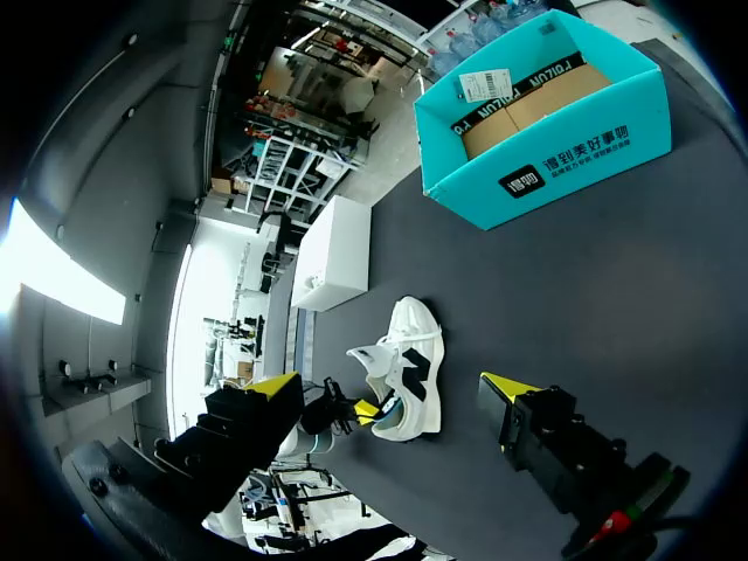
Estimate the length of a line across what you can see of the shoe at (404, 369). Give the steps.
Physical span ~ 14.7 cm
Endpoints: (367, 381), (442, 358)
Apparent span = sqrt((442 - 367)**2 + (381 - 358)**2) = 78 px
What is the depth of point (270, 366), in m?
1.988
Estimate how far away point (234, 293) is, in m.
3.470
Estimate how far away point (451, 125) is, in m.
0.474
